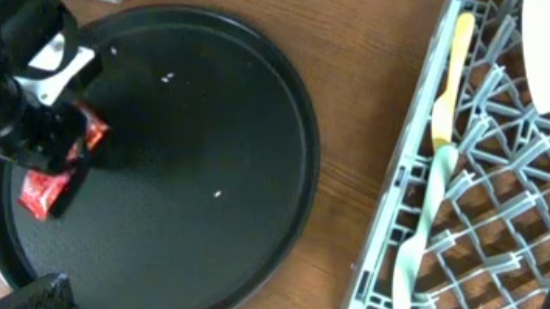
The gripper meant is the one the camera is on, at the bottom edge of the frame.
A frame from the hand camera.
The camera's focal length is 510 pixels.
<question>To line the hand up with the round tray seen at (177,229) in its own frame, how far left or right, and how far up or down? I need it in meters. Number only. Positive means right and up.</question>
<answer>[-0.137, -0.247]</answer>
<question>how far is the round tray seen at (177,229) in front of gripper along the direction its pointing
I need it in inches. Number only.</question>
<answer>13.8</answer>
